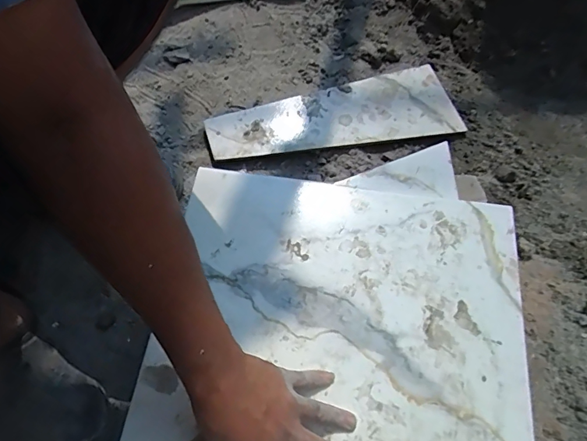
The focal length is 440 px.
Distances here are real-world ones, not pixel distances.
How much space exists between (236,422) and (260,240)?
220mm

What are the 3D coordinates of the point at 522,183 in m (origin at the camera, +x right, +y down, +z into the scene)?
(0.349, -0.057, 0.694)

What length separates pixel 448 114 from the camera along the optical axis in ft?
2.432

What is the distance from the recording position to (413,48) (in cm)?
84.2

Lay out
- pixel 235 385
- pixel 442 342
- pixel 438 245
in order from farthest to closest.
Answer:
pixel 438 245, pixel 442 342, pixel 235 385

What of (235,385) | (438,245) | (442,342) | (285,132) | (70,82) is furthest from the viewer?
(285,132)

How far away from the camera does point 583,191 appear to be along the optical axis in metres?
0.701

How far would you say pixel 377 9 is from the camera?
885 millimetres

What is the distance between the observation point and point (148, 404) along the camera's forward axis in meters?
0.455

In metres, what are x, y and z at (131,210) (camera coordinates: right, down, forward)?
(-0.111, -0.007, 0.295)

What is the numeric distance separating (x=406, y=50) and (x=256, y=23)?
293mm

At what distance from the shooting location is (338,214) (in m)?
0.553

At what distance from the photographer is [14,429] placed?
45.1cm

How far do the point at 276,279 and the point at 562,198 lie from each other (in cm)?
47.9

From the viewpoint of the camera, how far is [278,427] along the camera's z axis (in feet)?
1.258

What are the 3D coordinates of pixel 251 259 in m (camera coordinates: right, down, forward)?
(-0.051, 0.046, 0.524)

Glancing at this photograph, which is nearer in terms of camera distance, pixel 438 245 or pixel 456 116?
pixel 438 245

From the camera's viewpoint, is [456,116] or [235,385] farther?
[456,116]

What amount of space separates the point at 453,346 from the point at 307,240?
19.7 centimetres

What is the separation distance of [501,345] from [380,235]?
0.173m

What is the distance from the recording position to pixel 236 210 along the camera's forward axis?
55.1 cm

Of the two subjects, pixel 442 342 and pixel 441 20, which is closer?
pixel 442 342

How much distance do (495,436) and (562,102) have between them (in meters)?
0.592
